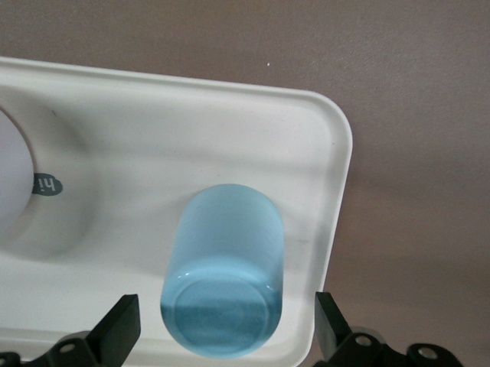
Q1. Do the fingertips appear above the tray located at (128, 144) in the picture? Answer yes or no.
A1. No.

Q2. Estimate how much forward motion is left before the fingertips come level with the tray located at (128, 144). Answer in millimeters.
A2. 32 millimeters along the approach axis.

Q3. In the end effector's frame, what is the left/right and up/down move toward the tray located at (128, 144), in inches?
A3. To line the gripper up with the tray located at (128, 144) in its own frame, it should move 2.6 inches to the left and 3.4 inches up.

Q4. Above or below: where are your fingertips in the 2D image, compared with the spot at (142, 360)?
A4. The fingertips appear above the spot at (142, 360) in the 2D image.

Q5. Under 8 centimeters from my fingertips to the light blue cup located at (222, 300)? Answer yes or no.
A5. Yes.

